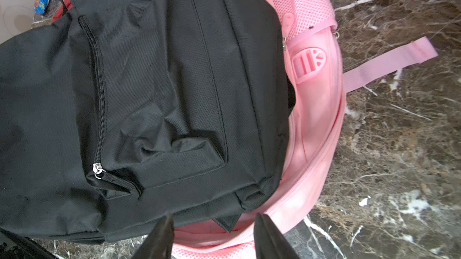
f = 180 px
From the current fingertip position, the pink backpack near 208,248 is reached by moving 6 millimetres to the left, 114 millimetres down and 54 millimetres forward.
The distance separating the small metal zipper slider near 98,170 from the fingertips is 177 millimetres.
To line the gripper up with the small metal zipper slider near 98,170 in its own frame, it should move 137 millimetres to the left and 51 millimetres down.
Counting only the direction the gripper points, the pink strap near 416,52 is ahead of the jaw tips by 167 millimetres.
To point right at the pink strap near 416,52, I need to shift 245 millimetres to the right and 65 millimetres up.
